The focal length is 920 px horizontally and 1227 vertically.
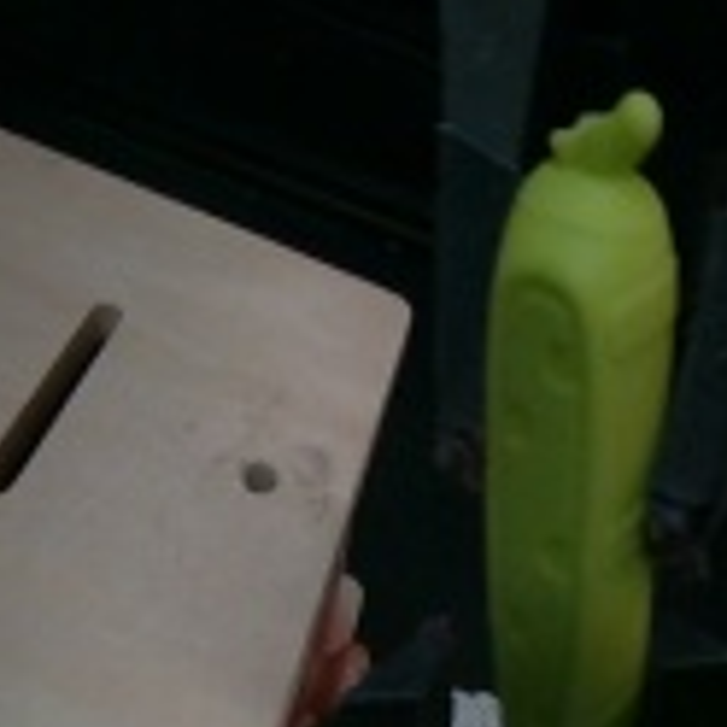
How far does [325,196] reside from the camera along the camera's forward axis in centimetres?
54.1

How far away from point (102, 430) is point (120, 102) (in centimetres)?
34.0

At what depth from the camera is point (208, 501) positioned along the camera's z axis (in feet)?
0.789

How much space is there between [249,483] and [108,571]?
0.043m

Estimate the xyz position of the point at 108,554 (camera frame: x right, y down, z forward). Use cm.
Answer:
(-5.9, 3.4, 22.6)

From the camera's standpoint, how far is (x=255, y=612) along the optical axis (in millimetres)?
220

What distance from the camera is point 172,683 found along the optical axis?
20.6 centimetres

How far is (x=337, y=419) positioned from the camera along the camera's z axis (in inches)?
10.49

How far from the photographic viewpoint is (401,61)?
0.665 m

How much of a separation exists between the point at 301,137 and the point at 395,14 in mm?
163

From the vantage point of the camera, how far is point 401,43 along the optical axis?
26.67 inches

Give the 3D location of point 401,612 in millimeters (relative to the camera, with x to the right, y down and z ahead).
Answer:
(15, 75, 365)

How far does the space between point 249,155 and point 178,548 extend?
1.127 feet

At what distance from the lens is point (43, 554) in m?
0.223

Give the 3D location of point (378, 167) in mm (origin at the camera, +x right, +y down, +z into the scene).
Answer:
(10, -88, 573)

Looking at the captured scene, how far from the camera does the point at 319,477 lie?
251 mm
